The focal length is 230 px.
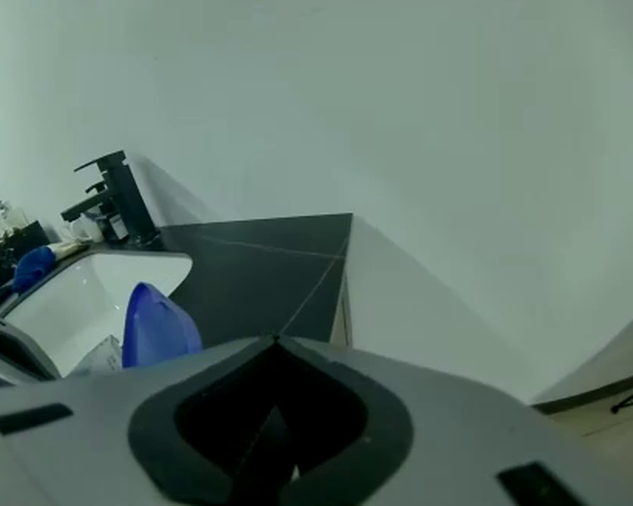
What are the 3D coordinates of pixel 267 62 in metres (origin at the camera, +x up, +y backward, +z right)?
(0.236, -0.229, -0.053)

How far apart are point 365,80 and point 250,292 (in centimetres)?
26.9

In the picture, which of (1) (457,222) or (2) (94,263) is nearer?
(1) (457,222)

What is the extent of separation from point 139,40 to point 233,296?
1.374 feet

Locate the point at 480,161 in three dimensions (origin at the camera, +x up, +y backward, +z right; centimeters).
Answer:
(10.8, -25.5, 20.9)

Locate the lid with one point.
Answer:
(156, 326)

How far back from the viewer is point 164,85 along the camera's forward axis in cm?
25.5

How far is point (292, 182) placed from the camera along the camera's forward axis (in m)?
0.319

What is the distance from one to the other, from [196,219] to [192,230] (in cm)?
2.7

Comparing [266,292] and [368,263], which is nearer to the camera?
[266,292]

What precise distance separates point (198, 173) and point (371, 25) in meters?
0.326

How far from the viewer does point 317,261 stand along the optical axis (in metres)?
0.248

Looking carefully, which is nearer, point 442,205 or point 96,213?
point 442,205

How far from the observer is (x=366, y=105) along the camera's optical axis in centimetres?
24.5

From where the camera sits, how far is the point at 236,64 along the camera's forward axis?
0.232 m

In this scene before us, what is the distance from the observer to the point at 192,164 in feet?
1.084

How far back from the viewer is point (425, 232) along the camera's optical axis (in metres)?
0.323

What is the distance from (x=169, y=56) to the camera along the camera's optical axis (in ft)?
0.745
